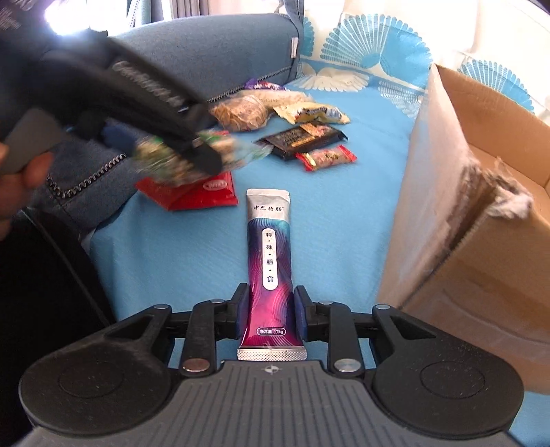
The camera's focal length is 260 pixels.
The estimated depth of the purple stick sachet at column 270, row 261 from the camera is 6.1 in.
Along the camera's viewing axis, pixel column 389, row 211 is 9.3 in out.
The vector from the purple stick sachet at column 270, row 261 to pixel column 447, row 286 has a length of 4.0 in.
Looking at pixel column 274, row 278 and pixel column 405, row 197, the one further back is pixel column 405, row 197.
